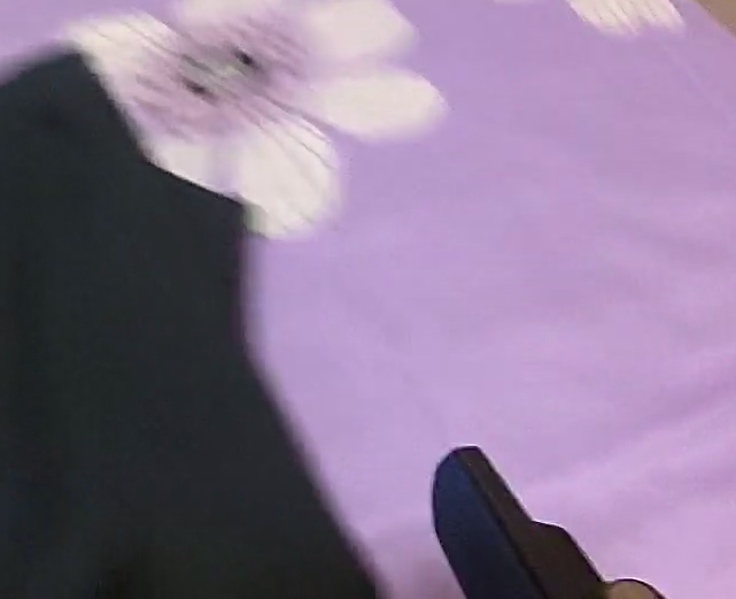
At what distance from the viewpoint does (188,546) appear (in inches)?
8.20

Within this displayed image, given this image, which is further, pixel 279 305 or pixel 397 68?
pixel 397 68

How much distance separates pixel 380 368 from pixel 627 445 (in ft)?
0.33

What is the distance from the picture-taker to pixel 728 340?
282mm

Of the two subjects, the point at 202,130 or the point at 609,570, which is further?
the point at 202,130

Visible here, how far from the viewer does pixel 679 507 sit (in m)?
0.23

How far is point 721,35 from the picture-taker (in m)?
0.45

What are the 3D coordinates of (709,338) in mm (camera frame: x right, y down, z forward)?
(149, 18, 283)

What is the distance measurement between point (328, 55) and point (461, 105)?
0.281ft

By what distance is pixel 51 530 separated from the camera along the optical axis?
207 mm

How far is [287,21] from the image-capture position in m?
0.43

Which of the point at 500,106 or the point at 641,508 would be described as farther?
the point at 500,106

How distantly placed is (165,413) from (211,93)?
20.5 centimetres

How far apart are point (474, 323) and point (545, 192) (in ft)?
0.30

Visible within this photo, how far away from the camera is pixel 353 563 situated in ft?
0.69

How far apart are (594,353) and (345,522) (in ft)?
0.40

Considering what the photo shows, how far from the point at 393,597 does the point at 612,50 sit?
13.96 inches

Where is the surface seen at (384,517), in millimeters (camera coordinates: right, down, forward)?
(7, 71, 227)

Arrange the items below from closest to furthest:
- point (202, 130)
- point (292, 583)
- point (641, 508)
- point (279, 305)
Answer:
1. point (292, 583)
2. point (641, 508)
3. point (279, 305)
4. point (202, 130)

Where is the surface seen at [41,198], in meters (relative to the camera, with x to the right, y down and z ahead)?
(-0.147, -0.046, 0.295)

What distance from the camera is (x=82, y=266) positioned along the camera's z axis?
27.7 cm

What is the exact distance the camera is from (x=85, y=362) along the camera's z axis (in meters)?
0.25

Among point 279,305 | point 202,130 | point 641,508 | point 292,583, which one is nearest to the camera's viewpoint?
point 292,583
